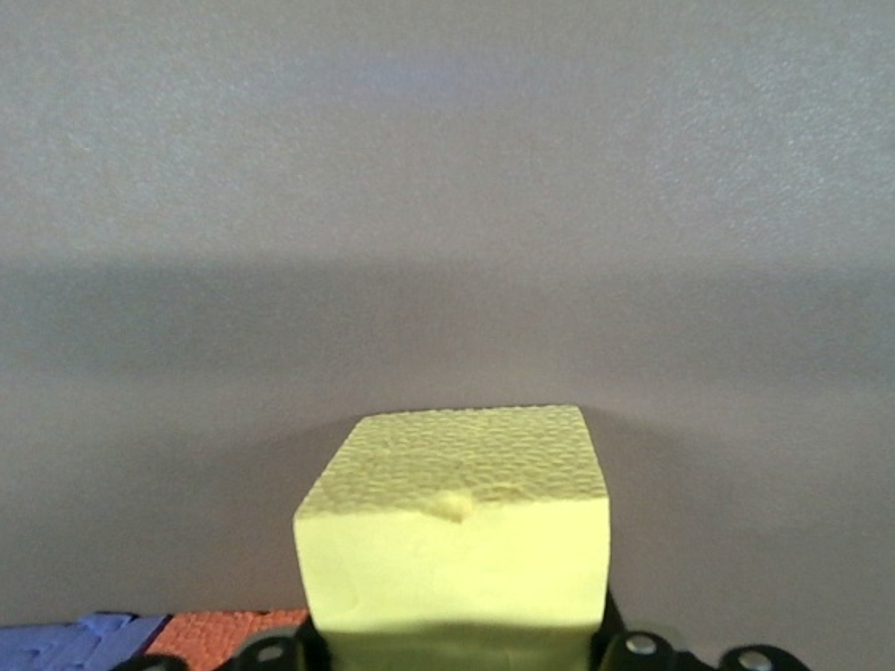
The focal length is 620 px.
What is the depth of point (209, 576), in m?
0.181
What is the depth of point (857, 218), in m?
0.157
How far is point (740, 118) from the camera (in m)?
0.152
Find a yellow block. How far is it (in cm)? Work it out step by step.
Location: (453, 533)
Edges: (302, 572), (606, 572)
Apparent size = 606 - 302 = 304 px
Actual size ~ 5.5 cm
Distance from the camera = focal length * actual size / apparent size = 620 * 5.5 / 304 = 11.2 cm
